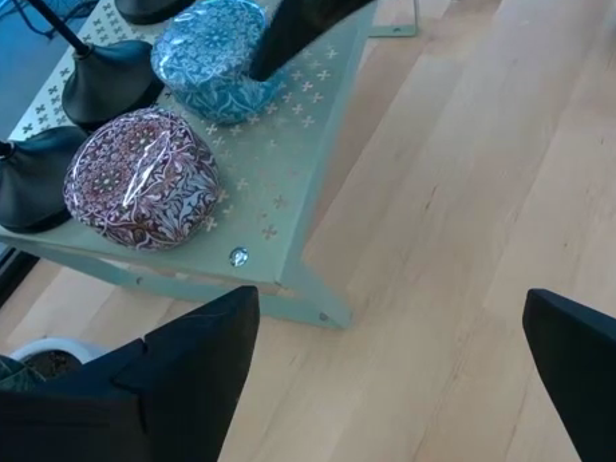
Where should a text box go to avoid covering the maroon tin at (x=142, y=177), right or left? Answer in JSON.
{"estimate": "right"}
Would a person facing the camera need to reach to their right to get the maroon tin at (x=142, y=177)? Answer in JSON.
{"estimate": "yes"}
